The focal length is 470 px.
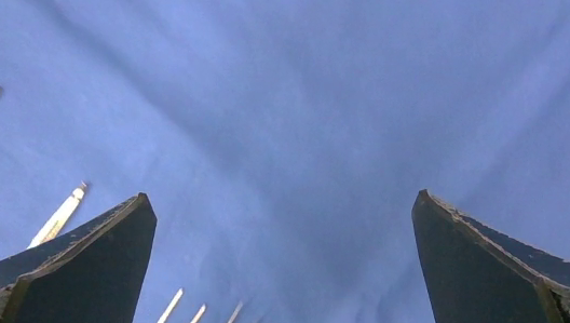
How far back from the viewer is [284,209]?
0.813 ft

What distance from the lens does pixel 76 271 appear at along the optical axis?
0.10m

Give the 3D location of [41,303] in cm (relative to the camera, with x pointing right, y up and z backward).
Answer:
(-4.3, -2.5, -8.2)

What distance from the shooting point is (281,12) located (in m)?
0.25

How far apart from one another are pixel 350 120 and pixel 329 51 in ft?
0.13

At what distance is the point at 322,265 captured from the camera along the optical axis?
9.76 inches

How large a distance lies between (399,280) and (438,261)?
0.427 feet

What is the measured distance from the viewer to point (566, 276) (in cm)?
8.3

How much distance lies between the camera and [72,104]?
0.808 feet

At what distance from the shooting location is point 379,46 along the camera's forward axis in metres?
0.25

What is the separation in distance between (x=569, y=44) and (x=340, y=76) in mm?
127

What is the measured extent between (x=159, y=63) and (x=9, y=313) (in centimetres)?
19.2

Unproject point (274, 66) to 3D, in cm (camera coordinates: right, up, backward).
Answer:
(-0.5, 5.1, -24.8)

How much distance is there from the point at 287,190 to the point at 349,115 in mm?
52

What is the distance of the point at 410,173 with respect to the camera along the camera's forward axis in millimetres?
249

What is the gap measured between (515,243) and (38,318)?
0.10 m

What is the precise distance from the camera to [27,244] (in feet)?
0.81

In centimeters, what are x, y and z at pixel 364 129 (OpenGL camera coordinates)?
(4.2, 1.7, -24.9)
